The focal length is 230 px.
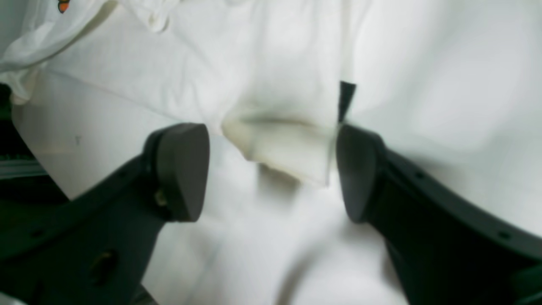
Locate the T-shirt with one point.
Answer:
(283, 143)

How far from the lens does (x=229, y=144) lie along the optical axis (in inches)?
6.48

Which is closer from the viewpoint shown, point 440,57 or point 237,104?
point 440,57

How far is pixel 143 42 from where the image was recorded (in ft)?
0.72

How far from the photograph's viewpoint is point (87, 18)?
0.28 m

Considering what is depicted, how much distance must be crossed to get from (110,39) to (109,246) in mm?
278

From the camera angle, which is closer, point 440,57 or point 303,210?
point 440,57

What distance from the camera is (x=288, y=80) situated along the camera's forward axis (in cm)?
13.8

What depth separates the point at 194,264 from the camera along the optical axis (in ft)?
0.62

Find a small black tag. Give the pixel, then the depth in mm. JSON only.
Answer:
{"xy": [346, 99], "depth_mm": 122}

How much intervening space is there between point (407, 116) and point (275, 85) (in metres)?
0.07

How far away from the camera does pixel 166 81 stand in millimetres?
201

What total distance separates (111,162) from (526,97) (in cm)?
32.7

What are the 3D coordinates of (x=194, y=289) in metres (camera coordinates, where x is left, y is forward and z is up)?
(0.062, 0.189, -0.112)

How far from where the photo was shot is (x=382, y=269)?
0.11 metres

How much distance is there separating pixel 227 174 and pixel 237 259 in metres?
0.06

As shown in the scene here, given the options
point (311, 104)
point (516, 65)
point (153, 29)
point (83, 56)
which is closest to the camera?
point (516, 65)

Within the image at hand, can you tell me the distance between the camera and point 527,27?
8.3 centimetres

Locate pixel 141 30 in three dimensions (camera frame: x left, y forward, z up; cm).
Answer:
(12.5, 22.2, 11.7)
